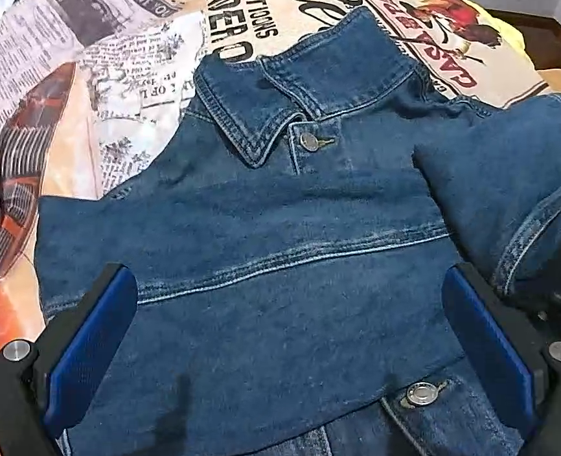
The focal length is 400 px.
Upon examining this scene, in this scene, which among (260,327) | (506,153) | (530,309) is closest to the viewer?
(530,309)

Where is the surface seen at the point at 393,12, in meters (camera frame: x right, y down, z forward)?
(0.141, -0.261, 0.425)

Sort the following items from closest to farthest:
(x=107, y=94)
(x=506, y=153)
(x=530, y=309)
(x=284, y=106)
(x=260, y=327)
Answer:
1. (x=530, y=309)
2. (x=260, y=327)
3. (x=506, y=153)
4. (x=284, y=106)
5. (x=107, y=94)

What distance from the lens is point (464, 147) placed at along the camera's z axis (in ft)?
0.931

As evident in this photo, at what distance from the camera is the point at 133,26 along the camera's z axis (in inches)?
18.08

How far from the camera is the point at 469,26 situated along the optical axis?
1.542ft

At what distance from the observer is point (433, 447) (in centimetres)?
15.8

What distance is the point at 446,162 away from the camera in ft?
0.930

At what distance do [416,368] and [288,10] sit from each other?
38.2 centimetres

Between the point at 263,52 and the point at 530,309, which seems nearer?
the point at 530,309

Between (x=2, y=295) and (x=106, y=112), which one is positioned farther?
(x=106, y=112)

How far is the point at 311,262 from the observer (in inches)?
9.98

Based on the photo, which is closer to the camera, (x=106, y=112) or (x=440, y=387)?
(x=440, y=387)

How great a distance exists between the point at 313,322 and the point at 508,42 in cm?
51.4

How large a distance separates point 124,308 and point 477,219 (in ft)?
0.756

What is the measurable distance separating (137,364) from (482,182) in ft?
0.848

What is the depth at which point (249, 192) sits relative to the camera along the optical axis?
0.287 m

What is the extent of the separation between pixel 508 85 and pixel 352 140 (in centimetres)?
25.8

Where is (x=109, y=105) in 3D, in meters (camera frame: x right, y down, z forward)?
(-0.170, -0.114, 0.353)

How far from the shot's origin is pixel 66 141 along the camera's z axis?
1.133 feet

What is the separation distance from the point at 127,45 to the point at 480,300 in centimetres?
44.8

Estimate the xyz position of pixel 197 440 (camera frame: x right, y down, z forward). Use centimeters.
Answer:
(-4.5, 11.8, 19.3)

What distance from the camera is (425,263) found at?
258 mm
